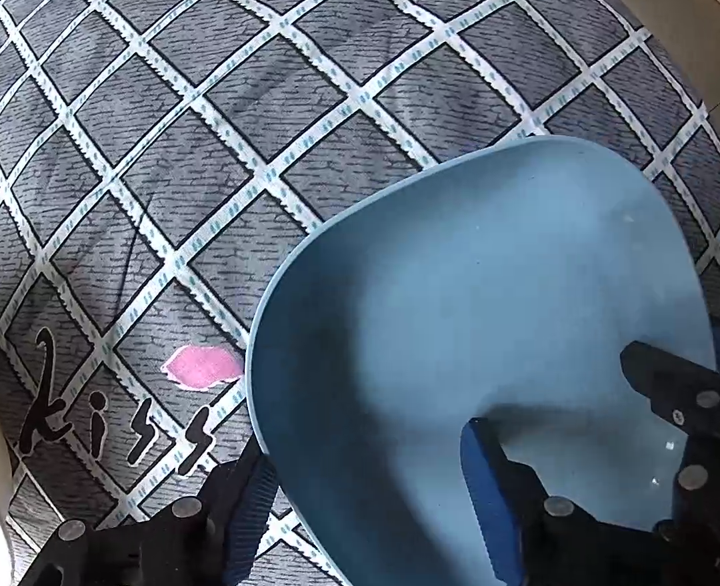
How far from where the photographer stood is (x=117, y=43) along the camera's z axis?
125 mm

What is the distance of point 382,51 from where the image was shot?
5.00 inches

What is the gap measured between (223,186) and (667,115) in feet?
0.602

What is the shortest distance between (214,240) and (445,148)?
0.081 metres

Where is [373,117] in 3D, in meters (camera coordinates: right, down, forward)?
(0.004, -0.059, 0.128)

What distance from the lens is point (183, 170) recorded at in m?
0.127

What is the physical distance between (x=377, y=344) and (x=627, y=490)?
0.108 m

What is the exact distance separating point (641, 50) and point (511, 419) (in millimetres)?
172

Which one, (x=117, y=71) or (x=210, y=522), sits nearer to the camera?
(x=210, y=522)

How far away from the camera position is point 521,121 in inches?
5.01

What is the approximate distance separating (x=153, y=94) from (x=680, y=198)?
8.37 inches

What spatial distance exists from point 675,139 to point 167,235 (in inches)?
8.13

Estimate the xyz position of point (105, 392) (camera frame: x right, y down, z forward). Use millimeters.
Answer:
(-96, 35, 128)

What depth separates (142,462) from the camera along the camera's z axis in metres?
0.129

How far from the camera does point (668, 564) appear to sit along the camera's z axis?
0.048 m

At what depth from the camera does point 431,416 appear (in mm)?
125

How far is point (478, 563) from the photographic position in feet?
0.375

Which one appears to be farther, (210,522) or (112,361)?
(112,361)

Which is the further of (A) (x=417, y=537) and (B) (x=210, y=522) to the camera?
(A) (x=417, y=537)

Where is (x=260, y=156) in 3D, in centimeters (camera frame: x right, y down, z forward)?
(-3.3, -4.5, 12.7)

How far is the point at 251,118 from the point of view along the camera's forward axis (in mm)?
127
